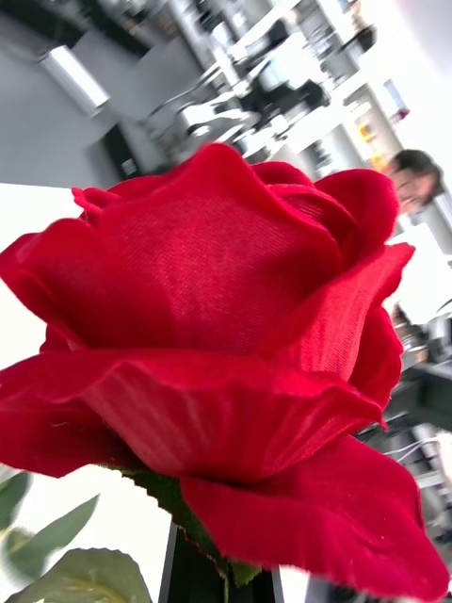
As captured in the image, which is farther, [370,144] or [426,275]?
[370,144]

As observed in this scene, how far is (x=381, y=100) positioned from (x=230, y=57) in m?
3.346

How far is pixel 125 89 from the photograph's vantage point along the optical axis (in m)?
2.923

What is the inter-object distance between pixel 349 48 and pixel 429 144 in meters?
1.602

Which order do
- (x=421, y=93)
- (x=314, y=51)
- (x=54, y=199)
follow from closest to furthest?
(x=54, y=199), (x=314, y=51), (x=421, y=93)

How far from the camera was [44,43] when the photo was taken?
221.7 centimetres

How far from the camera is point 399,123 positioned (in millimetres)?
4489

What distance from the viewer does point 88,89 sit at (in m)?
2.235

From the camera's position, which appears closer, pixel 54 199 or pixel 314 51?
pixel 54 199

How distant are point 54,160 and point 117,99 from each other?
3.964ft

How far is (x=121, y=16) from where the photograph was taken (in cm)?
318.4

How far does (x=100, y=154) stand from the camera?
216.9 centimetres

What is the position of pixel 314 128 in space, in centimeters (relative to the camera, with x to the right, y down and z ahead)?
(70.3, -133.8, 283.6)

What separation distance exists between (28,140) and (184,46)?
439.8cm

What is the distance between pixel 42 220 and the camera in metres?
0.488

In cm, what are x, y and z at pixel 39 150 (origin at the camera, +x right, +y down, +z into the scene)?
(-88.3, -72.4, 174.8)

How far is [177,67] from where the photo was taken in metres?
4.482
